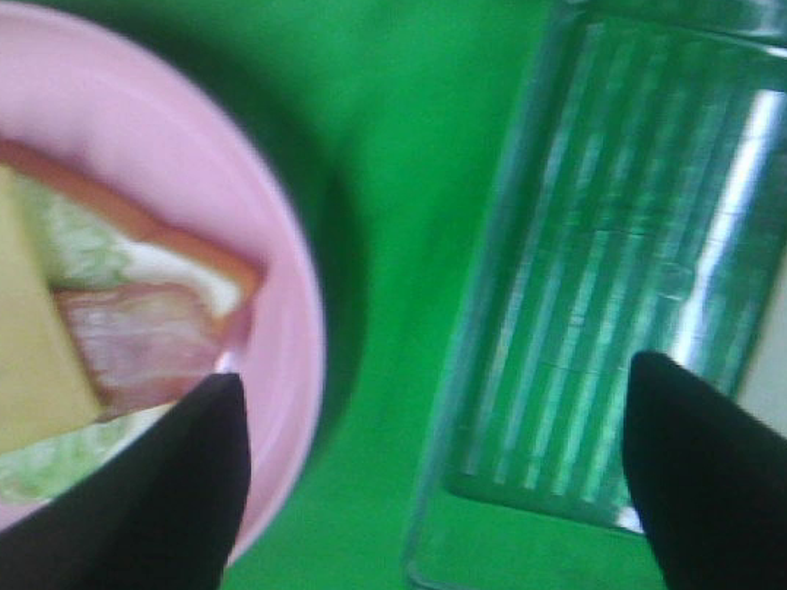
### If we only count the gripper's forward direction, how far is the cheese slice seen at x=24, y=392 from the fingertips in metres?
0.104 m

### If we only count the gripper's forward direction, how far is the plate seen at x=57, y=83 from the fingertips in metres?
0.141 m

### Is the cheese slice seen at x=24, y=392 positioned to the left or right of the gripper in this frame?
left

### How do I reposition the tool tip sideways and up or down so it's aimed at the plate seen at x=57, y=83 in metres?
0.116 m left and 0.030 m up

